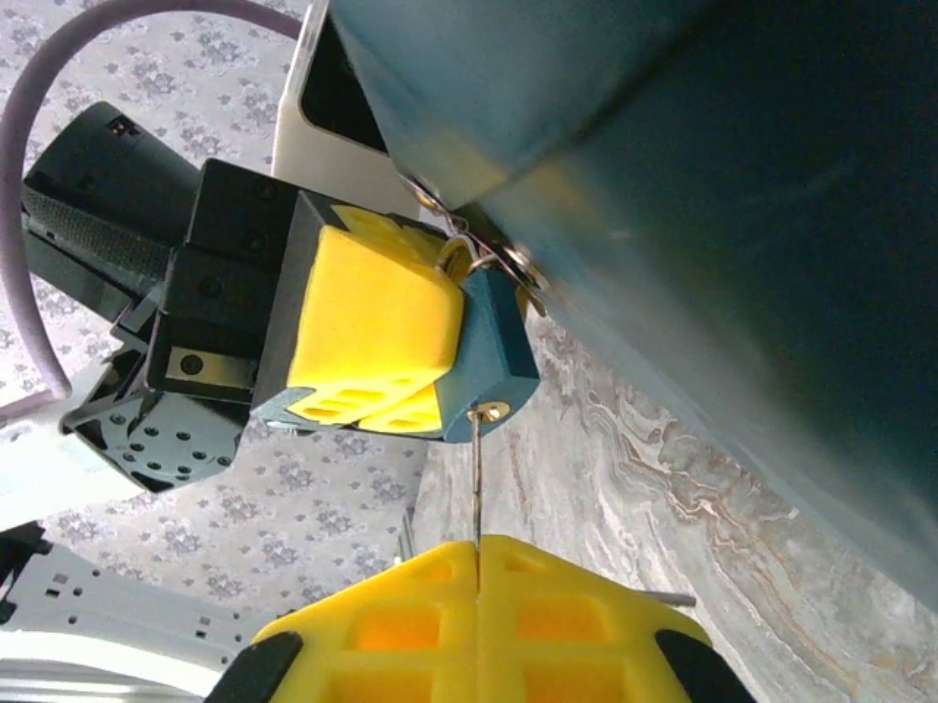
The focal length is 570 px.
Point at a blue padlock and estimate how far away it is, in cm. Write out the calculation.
Pixel: (493, 374)
Opposite edges: (471, 274), (494, 428)
Span in the image = √((494 − 471)² + (428 − 274)²) = 156 px
Real span ≈ 2.9 cm
Depth = focal length × real span / span in the image = 570 × 2.9 / 156 = 10.6 cm
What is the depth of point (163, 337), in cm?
16.0
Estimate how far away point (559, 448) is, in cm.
33.9
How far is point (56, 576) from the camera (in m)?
0.396
